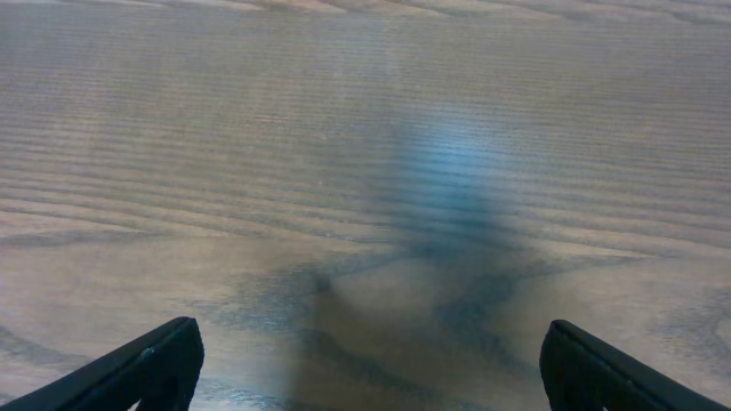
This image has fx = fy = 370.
**Give me the depth of the spot at (x=42, y=162). Report lengths in centimeters.**
22.2 centimeters

**I'd like the distance from the camera to the spot at (x=185, y=303). Report lengths in centimeters.**
18.5 centimeters

**Camera-to-spot at (x=619, y=300) range? Report lengths in centimeters.**
18.2 centimeters

**please estimate depth for the spot at (x=430, y=357)
Report lengths in centimeters.**
17.2 centimeters

**The spot at (x=514, y=62) — depth? Report lengths in centimeters.**
25.1 centimeters

**Tell me the distance from the camera to the spot at (x=263, y=61). Report lengths in centimeters.**
25.5 centimeters

